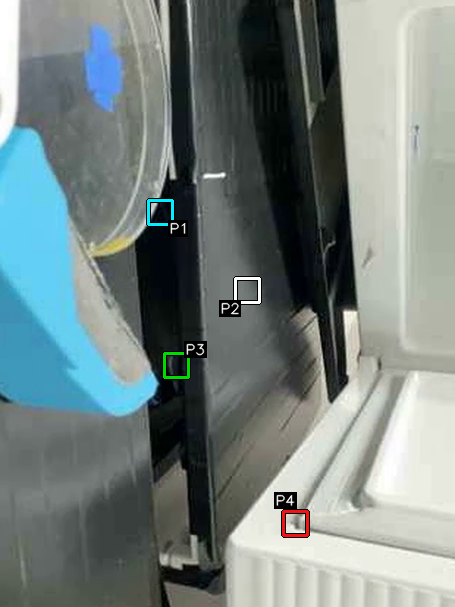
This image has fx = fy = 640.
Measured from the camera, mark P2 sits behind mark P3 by 4.8 centimetres.
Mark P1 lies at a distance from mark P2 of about 8.2 centimetres.
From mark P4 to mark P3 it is 9.5 centimetres.
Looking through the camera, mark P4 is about 23.5 centimetres away.
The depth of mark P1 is 28.4 centimetres.
